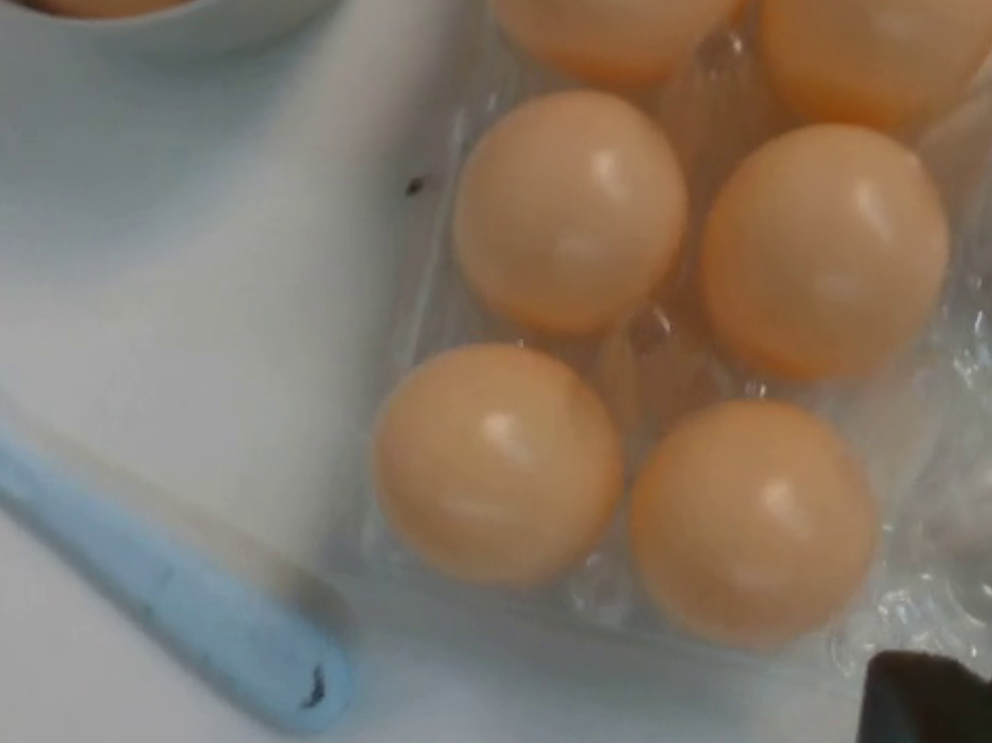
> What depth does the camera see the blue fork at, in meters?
0.314
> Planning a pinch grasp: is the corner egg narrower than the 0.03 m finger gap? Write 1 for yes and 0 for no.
0
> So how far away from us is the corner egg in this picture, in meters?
0.218
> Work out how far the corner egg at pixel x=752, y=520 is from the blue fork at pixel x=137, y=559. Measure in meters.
0.164
